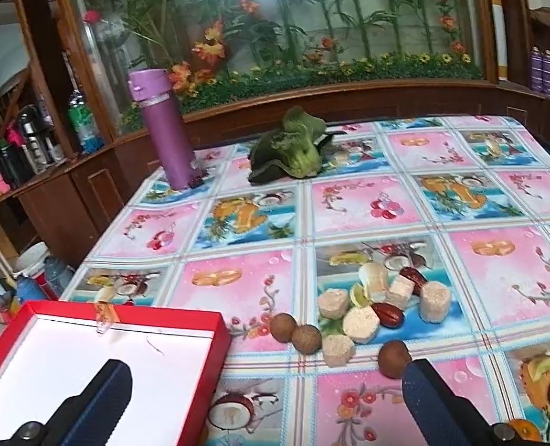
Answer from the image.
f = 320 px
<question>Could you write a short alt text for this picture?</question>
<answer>A gripper reaches over a table with a patterned cover, where small round and chunky items lie near a tall bottle and a leafy vegetable.</answer>
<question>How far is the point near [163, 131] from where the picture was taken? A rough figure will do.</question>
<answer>approximately 497 millimetres</answer>
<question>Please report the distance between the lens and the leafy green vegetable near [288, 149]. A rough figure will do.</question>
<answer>approximately 444 millimetres</answer>
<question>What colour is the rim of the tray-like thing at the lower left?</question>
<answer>Its rim is red.</answer>
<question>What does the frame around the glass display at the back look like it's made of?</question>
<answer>Dark brown wood</answer>
